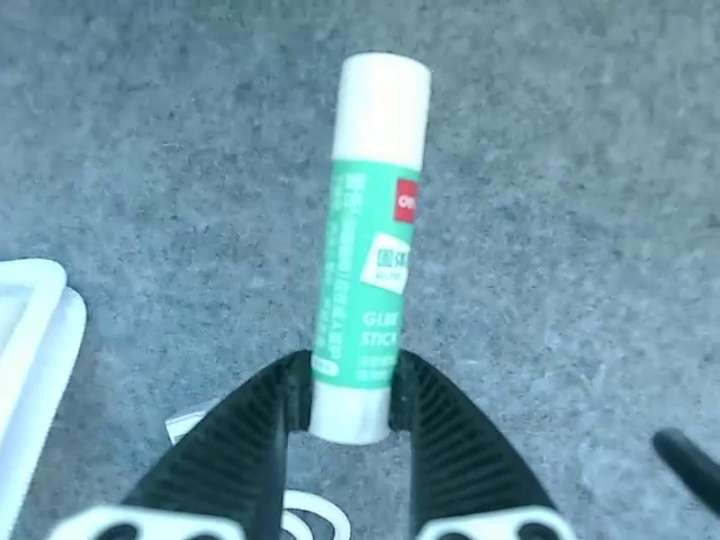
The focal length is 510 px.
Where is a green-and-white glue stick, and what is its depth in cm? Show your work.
Location: (367, 248)
Endpoints: (348, 443), (387, 54)
Span in pixels = √((387 − 348)² + (443 − 54)²) = 391 px
Real span ≈ 8.9 cm
Depth = focal length × real span ÷ span in pixels = 510 × 8.9 ÷ 391 = 11.6 cm
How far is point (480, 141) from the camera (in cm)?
17.5
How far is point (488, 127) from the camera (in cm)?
17.5
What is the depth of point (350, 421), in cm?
12.0
